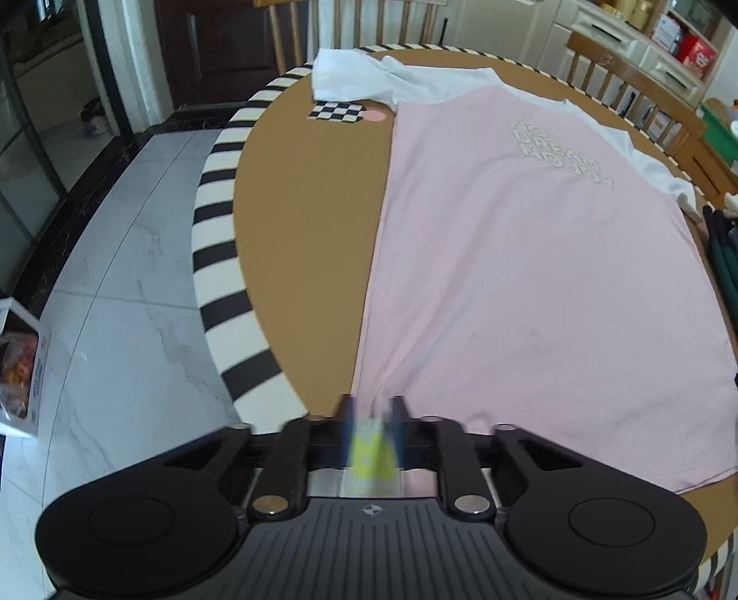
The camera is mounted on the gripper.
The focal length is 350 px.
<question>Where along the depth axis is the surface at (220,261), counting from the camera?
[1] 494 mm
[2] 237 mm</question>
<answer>2</answer>
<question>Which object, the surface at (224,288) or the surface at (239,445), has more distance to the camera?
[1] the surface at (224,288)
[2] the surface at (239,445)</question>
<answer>1</answer>
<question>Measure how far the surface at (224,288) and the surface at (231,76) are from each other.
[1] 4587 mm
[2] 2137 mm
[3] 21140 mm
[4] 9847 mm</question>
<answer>2</answer>
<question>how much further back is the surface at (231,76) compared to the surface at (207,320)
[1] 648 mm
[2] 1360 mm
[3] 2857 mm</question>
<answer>2</answer>
